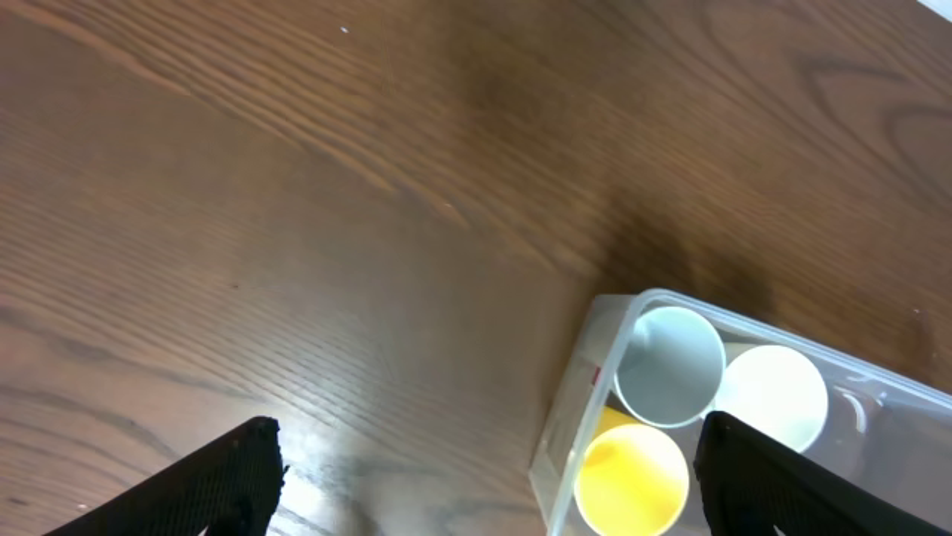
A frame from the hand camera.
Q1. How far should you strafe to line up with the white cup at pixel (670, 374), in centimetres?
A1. 14.0 centimetres right, roughly.

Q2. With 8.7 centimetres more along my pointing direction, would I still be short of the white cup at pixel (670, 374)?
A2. Yes.

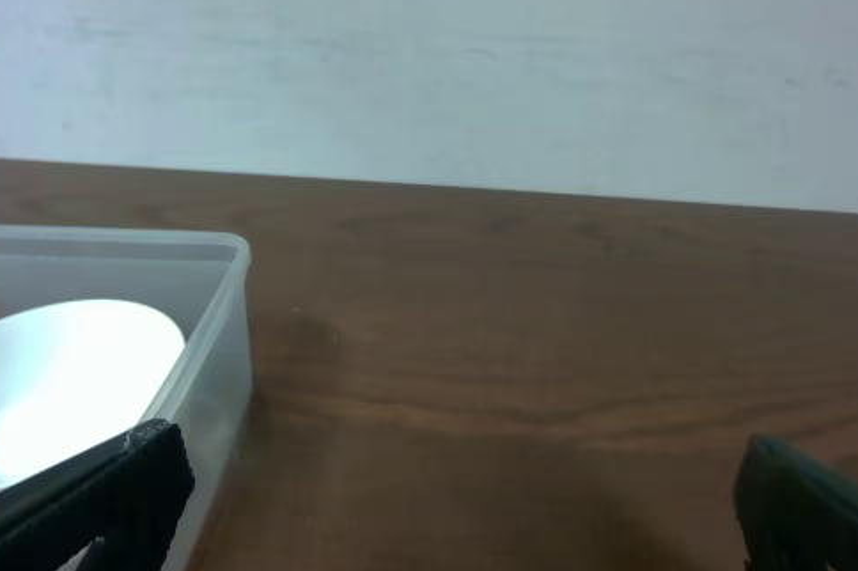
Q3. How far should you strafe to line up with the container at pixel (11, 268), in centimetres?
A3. 23.6 centimetres left, roughly.

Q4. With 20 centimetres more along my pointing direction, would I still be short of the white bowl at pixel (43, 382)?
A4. No.

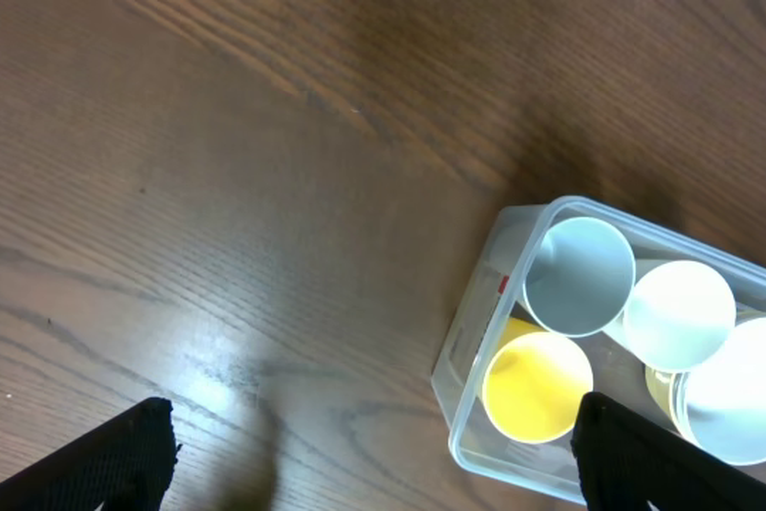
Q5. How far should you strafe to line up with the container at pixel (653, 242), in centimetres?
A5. 18.5 centimetres right, roughly.

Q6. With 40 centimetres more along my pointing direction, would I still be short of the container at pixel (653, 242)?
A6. No.

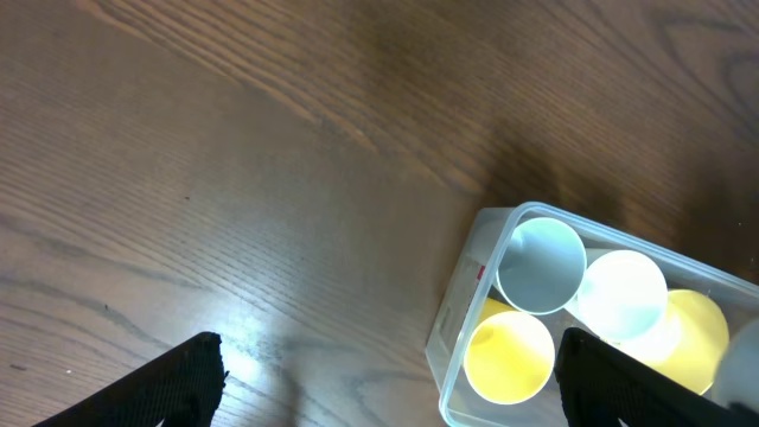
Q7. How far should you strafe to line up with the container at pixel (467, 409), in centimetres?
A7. 6.9 centimetres right, roughly.

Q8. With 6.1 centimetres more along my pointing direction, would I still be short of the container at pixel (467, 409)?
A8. Yes.

